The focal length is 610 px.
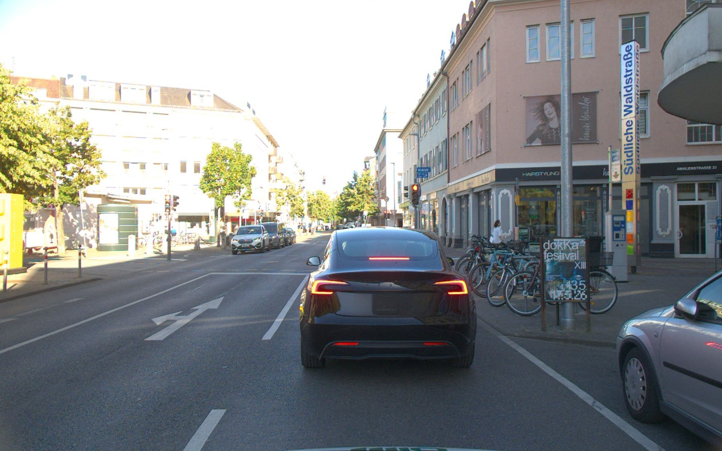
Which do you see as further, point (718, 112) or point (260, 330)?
point (718, 112)

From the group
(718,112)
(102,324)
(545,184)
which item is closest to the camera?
(102,324)

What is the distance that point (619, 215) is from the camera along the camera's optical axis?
14714 mm

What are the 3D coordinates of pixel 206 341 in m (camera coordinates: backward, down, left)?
(-8.00, 1.50, 2.12)

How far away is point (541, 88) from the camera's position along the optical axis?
26830 mm

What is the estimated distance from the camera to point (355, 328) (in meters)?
5.73

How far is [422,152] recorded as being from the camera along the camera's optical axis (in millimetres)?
53045

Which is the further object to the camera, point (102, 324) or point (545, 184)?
point (545, 184)

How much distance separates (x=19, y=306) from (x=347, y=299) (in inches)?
396

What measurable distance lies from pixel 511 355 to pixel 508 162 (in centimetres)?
2122

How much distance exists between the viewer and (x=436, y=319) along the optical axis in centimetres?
569

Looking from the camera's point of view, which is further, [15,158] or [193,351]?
[15,158]

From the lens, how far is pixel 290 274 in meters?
18.0

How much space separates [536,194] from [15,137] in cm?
2416

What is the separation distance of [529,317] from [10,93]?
18.4 metres

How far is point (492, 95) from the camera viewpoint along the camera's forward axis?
92.7 feet

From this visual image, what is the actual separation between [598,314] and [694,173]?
711 inches

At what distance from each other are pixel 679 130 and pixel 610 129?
2.64 m

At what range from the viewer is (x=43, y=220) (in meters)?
38.0

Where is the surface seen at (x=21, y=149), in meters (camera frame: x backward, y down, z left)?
(-21.62, -2.45, 12.28)

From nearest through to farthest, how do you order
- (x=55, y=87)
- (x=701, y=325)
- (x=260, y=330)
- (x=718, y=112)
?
(x=701, y=325) < (x=260, y=330) < (x=718, y=112) < (x=55, y=87)

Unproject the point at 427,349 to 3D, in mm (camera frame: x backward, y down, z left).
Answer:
(-5668, 1136, -564)

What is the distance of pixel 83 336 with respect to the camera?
27.8 ft
